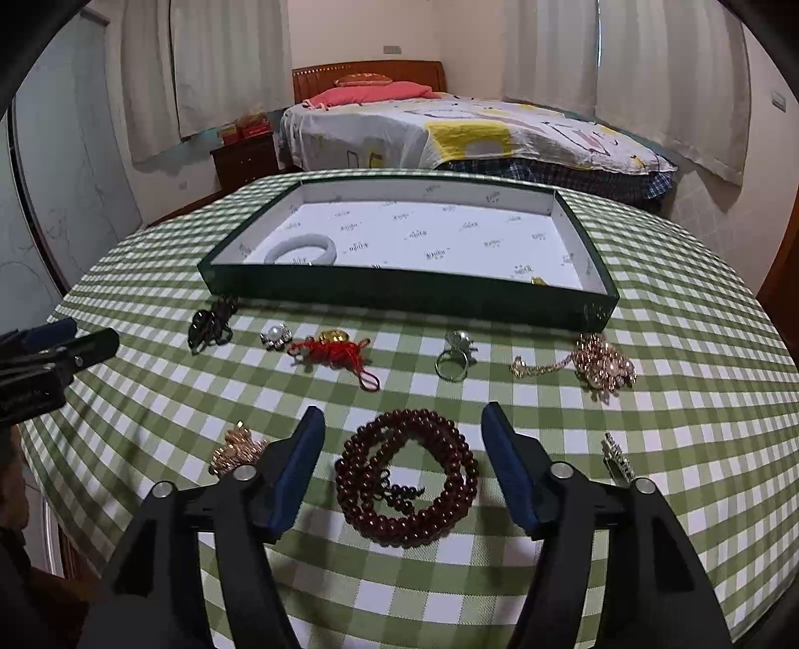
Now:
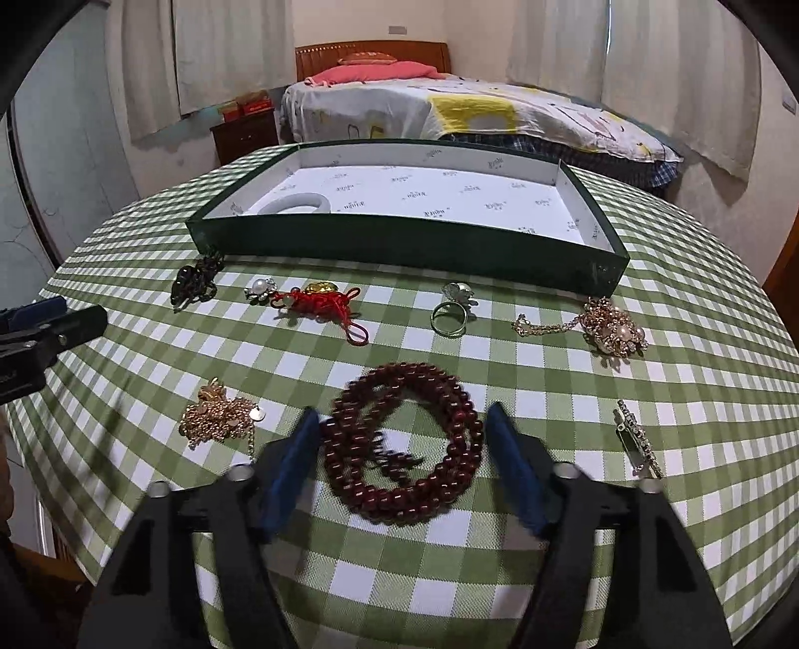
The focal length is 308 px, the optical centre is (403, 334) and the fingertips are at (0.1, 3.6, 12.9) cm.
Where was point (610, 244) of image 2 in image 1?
[602, 281]
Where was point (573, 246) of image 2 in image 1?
[565, 291]
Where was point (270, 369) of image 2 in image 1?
[291, 414]
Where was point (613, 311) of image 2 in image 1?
[603, 348]
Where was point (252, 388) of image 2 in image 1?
[276, 432]
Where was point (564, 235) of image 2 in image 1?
[558, 272]
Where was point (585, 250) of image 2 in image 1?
[577, 294]
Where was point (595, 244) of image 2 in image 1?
[587, 283]
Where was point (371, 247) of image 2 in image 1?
[378, 295]
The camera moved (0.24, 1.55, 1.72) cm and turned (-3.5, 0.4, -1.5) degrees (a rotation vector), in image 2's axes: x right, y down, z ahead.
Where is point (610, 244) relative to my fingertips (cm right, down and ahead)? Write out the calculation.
Match in image 1: (602, 281)
Lens distortion: too large to triangulate
Depth by eye ≈ 17.0 cm
Right of the camera ≈ 14.3 cm
Down from the camera ≈ -6.2 cm
Offset = (right, down, depth) - fingertips = (14.3, -6.2, 17.0) - (0.1, 3.6, 12.9) = (14.2, -9.8, 4.1) cm
Between the fingers? no
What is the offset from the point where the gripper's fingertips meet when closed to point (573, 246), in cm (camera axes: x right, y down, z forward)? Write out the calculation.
Match in image 1: (565, 291)
Lens distortion: too large to triangulate
Depth by eye ≈ 15.3 cm
Right of the camera ≈ 9.8 cm
Down from the camera ≈ -5.1 cm
Offset = (right, down, depth) - fingertips = (9.8, -5.1, 15.3) - (0.1, 3.6, 12.9) = (9.7, -8.7, 2.4) cm
Between the fingers? no
